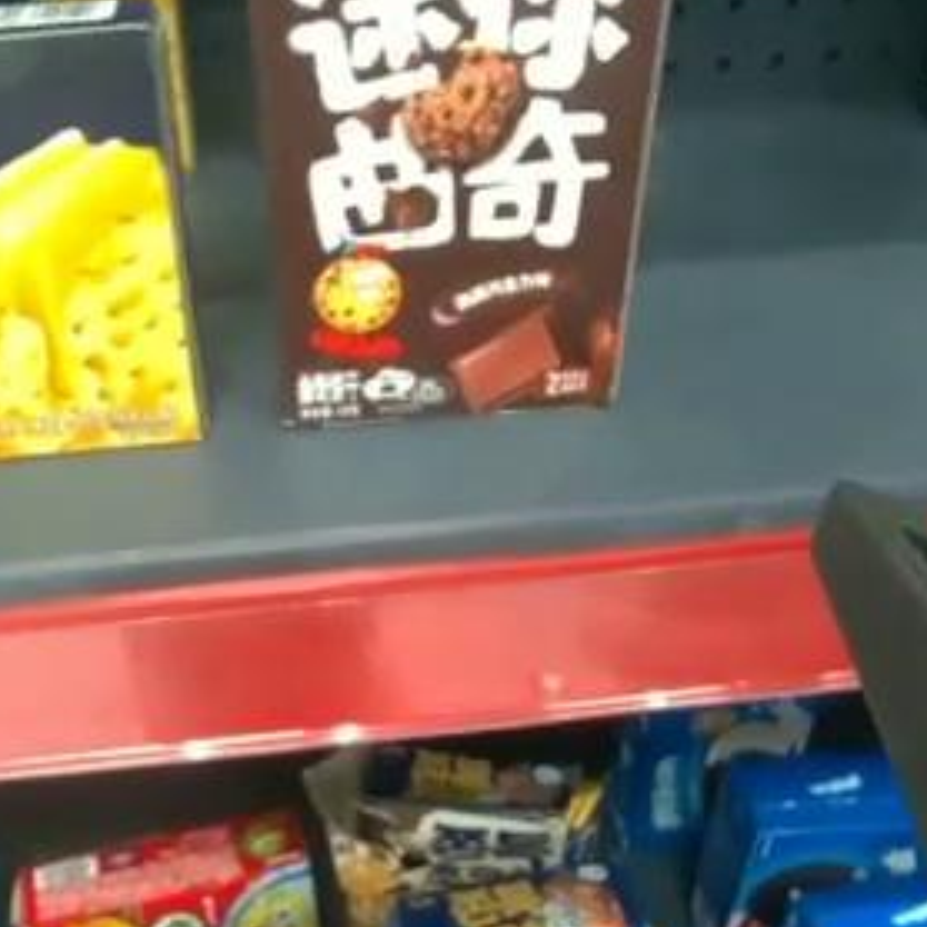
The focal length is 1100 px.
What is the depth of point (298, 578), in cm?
25.1
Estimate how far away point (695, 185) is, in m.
0.418
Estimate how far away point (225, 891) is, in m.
0.573
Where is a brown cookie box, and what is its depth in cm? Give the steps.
Position in the image: (455, 178)
Edges: (271, 193), (641, 193)
Size in pixels = 641 - 271 = 370 px
True size ~ 8.8 cm
Distance from the camera = focal length * true size / size in pixels = 1100 * 8.8 / 370 = 26.2 cm
